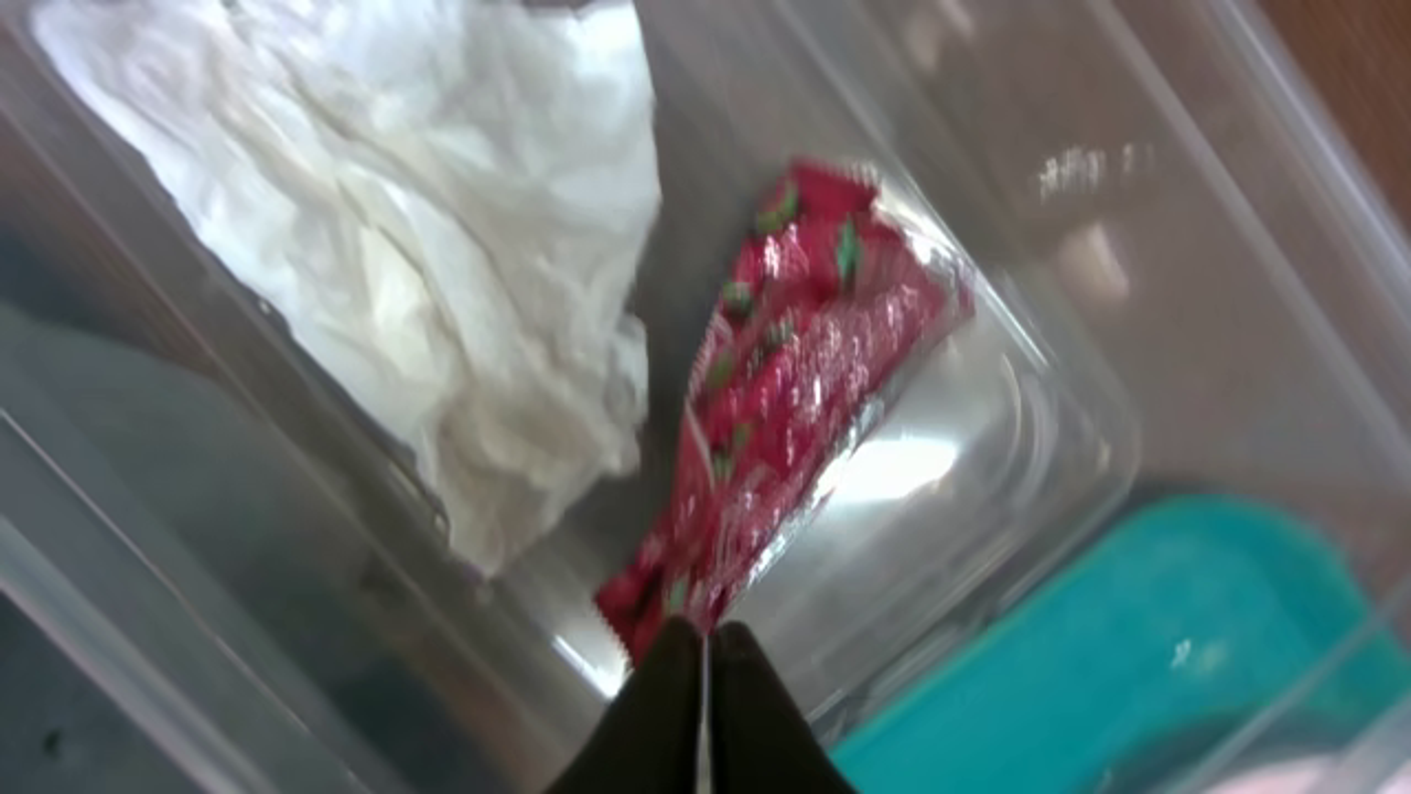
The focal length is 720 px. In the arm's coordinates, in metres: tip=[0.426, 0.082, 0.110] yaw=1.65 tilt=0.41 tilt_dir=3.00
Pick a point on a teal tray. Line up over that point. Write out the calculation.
Teal tray: pixel (1202, 607)
Spot straight below the gripper: (670, 513)
Offset right in the image ≈ 0.166 m
Offset up in the image ≈ -0.035 m
Image right, in the arm's axes = (cos(yaw), sin(yaw)) = (cos(1.65), sin(1.65)) = (-0.079, 0.997)
Image up, in the arm's axes = (-sin(yaw), cos(yaw)) = (-0.997, -0.079)
Move = offset right * image right + offset up * image up = 0.166 * (-0.079, 0.997) + (-0.035) * (-0.997, -0.079) = (0.022, 0.168) m
New position = tip + move = (0.426, 0.082) + (0.022, 0.168) = (0.448, 0.250) m
Distance to move = sqrt(0.022^2 + 0.168^2) = 0.169 m
Already lined up (within 0.02 m)? 0.169 >= 0.02, so no
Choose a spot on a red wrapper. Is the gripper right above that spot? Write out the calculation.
Red wrapper: pixel (830, 307)
Spot straight below the gripper: (670, 513)
Offset right in the image ≈ 0.036 m
Offset up in the image ≈ 0.051 m
Image right, in the arm's axes = (cos(yaw), sin(yaw)) = (cos(1.65), sin(1.65)) = (-0.079, 0.997)
Image up, in the arm's axes = (-sin(yaw), cos(yaw)) = (-0.997, -0.079)
Move = offset right * image right + offset up * image up = 0.036 * (-0.079, 0.997) + 0.051 * (-0.997, -0.079) = (-0.054, 0.032) m
New position = tip + move = (0.426, 0.082) + (-0.054, 0.032) = (0.372, 0.114) m
Distance to move = sqrt((-0.054)^2 + 0.032^2) = 0.063 m
Lined up (within 0.02 m)? 0.063 >= 0.02, so no
